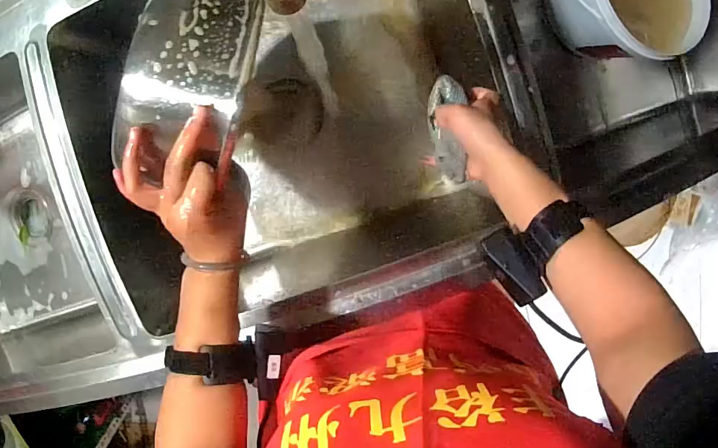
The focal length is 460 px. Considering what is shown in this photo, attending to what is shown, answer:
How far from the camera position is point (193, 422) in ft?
1.127

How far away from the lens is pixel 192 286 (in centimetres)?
38.1

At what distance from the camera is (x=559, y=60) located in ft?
2.483

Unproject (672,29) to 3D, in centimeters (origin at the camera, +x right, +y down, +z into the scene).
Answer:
(52.7, -31.7, 58.6)

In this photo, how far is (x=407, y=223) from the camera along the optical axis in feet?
2.506

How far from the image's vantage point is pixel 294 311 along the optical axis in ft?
1.754

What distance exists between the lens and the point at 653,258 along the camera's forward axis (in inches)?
59.45

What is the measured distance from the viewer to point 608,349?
1.060 feet

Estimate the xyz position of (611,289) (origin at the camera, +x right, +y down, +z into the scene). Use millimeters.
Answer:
(205, 59, 333)

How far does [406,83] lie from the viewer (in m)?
0.729

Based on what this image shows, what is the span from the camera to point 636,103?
771 millimetres

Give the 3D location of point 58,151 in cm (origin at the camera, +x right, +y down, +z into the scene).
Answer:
(-37.0, -7.7, 46.9)
